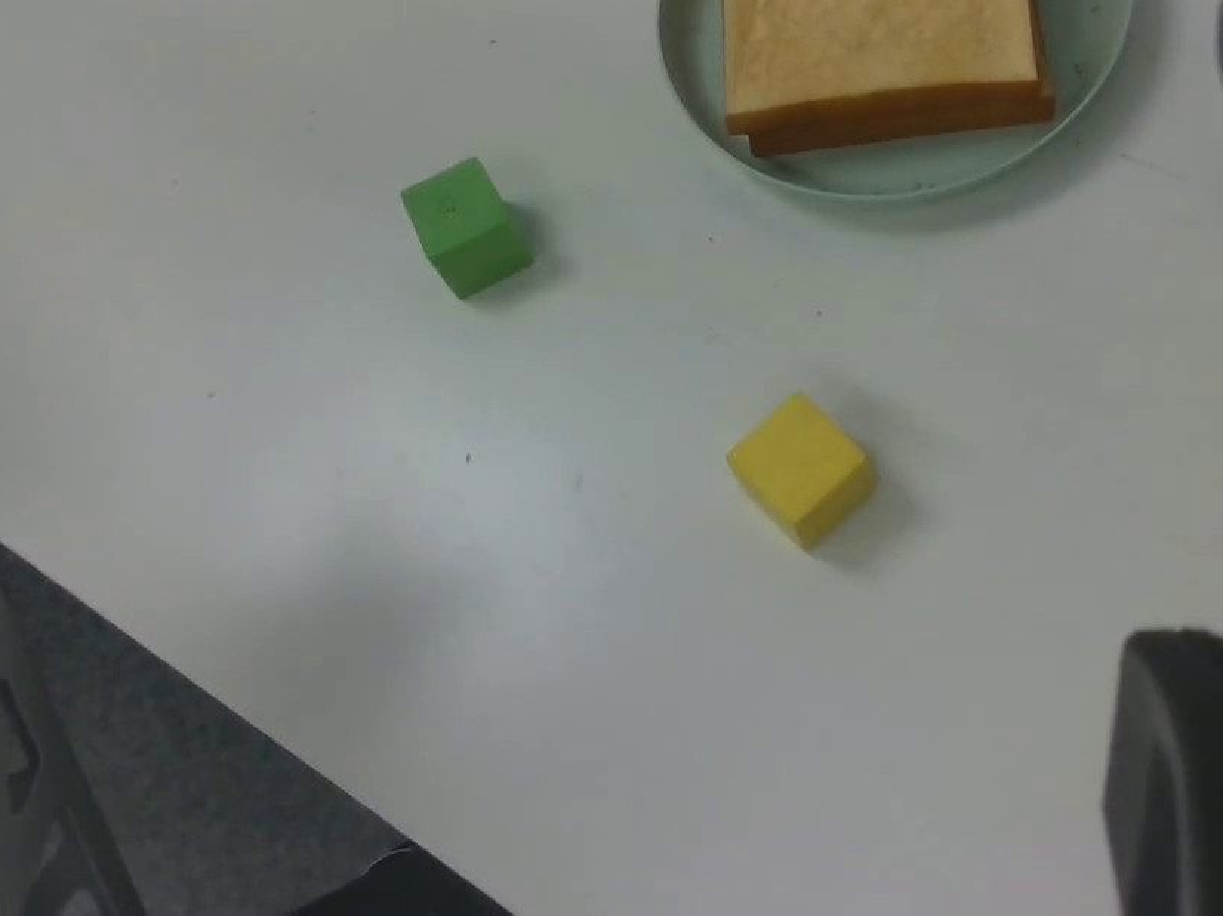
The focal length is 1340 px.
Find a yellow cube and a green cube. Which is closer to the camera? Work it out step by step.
Yellow cube: at (800, 468), depth ≈ 45.5 cm
Green cube: at (464, 227), depth ≈ 51.5 cm
Depths: 45.5 < 51.5
Closer: yellow cube
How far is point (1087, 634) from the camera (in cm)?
44.8
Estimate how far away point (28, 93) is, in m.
0.634
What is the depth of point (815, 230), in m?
0.526
